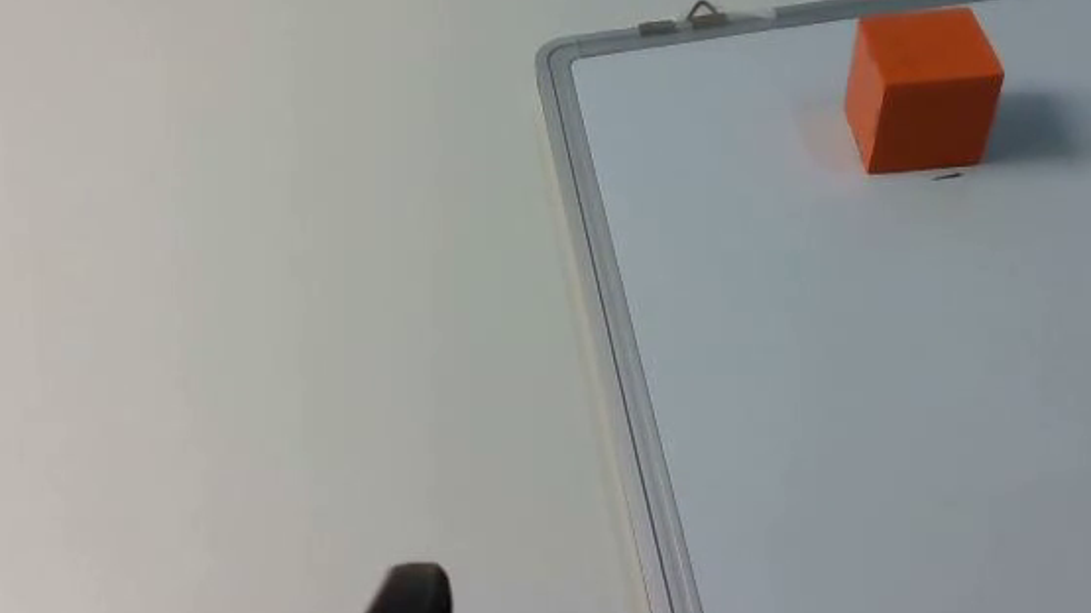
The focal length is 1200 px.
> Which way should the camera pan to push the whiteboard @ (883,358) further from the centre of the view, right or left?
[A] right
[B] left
[B]
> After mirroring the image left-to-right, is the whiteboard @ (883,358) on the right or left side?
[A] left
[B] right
[A]
